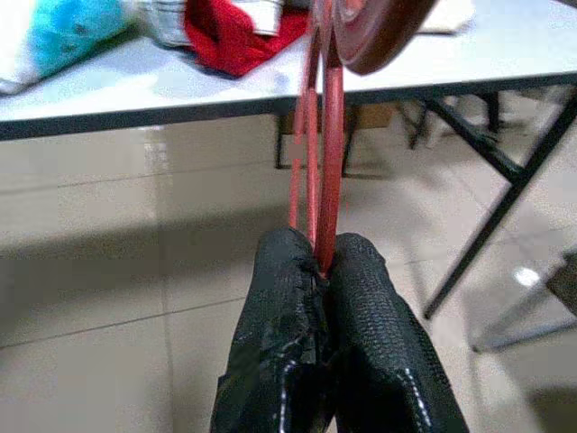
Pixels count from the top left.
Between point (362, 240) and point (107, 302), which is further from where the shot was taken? Point (107, 302) lies farther out.
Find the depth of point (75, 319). Point (75, 319) sits about 89 cm away.
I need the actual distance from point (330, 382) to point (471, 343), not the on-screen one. Approximately 101 cm.
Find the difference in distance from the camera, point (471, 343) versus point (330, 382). Approximately 85 cm.
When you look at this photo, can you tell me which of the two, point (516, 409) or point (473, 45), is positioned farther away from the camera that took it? That's point (516, 409).
